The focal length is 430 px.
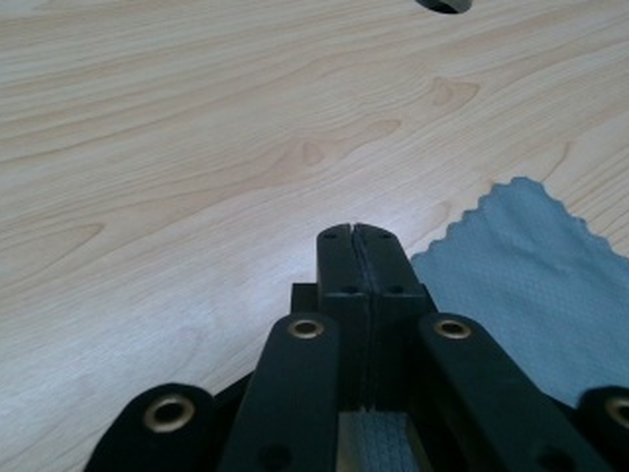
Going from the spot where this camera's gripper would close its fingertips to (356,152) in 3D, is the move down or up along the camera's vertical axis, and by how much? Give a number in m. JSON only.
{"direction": "up", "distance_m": 0.050}

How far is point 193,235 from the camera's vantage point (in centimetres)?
18.7

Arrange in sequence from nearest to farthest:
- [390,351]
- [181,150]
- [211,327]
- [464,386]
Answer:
[464,386] < [390,351] < [211,327] < [181,150]

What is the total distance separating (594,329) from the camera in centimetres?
19.1

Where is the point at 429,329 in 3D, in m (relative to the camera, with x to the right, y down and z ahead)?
(0.020, 0.016, 0.075)

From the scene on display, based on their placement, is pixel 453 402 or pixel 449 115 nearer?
pixel 453 402

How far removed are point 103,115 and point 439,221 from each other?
17.7 cm

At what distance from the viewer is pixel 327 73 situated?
0.828ft

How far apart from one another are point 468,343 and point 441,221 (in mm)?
145

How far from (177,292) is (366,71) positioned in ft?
0.568

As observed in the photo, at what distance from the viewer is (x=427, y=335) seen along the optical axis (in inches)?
2.89

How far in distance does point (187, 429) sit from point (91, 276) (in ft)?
0.446

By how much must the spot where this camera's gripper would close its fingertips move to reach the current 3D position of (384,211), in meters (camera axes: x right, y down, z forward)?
(0.025, -0.018, 0.095)

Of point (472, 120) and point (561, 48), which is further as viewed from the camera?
point (561, 48)

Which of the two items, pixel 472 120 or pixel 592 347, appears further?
pixel 472 120

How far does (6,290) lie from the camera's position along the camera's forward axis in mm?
163

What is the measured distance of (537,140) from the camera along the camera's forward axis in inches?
9.79

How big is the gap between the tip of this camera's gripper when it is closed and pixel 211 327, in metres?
0.080

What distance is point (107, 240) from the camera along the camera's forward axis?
0.180m

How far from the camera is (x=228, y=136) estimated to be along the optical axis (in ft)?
0.714

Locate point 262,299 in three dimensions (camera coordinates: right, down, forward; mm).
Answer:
(-22, 27, 177)

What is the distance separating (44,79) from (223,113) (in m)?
0.095

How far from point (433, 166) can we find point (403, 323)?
160 mm

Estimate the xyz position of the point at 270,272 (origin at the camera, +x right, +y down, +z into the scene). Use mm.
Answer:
(-19, 16, 183)

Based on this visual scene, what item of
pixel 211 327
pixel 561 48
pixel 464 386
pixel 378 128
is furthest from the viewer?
pixel 561 48

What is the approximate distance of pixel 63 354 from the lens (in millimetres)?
155

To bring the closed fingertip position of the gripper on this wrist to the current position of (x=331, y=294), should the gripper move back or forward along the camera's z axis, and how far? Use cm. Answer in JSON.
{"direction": "back", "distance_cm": 2.8}
